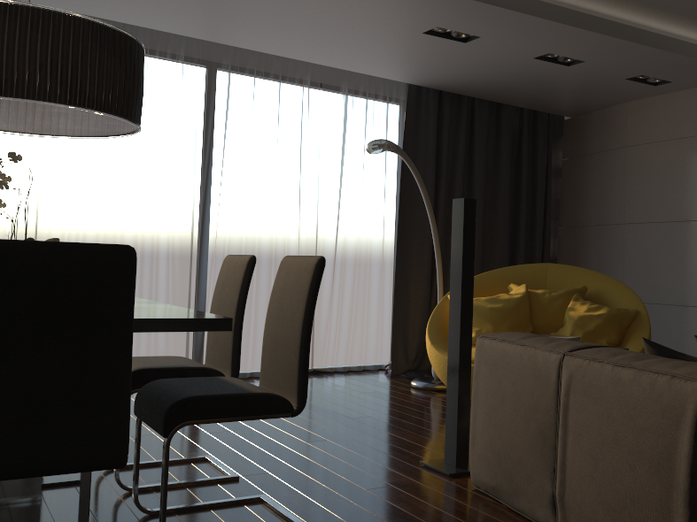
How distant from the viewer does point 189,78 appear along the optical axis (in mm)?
6034

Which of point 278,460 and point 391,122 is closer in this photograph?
point 278,460

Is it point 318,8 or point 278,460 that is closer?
point 278,460

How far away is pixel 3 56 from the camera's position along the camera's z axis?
8.18ft

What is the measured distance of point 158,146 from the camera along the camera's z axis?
592cm

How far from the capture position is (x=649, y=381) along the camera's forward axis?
2.23 metres

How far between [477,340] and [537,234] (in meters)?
4.51

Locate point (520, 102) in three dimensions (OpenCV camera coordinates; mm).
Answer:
(1587, -1469, 7047)

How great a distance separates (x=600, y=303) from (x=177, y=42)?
3.68 meters

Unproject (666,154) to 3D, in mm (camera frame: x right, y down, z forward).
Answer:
(2700, -904, 6390)

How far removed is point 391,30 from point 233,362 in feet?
8.85

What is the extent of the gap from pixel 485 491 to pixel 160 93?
13.1 ft

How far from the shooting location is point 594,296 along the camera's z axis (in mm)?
5504

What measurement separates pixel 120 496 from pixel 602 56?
13.9ft

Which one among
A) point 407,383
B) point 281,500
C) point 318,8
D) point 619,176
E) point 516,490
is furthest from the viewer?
point 619,176

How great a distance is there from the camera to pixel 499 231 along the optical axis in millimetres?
7333

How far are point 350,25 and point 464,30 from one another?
0.75 meters

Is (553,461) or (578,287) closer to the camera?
(553,461)

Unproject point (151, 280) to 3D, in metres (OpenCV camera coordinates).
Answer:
(-1.45, 0.14, 5.90)

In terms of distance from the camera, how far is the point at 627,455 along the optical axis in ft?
7.46

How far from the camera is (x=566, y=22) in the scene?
188 inches

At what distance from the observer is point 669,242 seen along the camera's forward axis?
6346 millimetres

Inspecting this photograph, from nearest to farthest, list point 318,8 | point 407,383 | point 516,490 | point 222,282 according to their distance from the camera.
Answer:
point 516,490 < point 222,282 < point 318,8 < point 407,383
